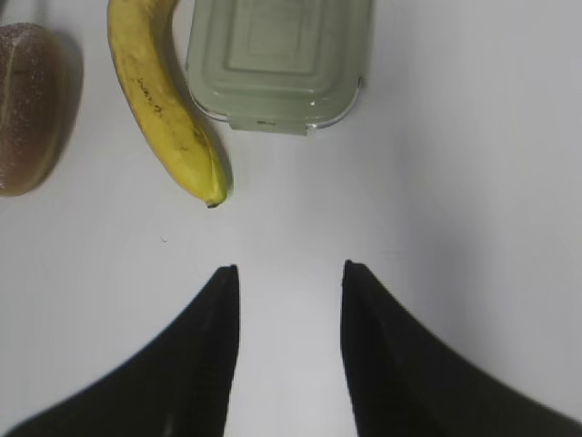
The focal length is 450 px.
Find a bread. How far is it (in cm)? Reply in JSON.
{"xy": [33, 68], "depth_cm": 27.5}
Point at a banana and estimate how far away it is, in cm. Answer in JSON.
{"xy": [178, 140], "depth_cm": 27.1}
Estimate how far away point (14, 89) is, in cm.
26.6
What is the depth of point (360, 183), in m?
0.297
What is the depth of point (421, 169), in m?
0.294
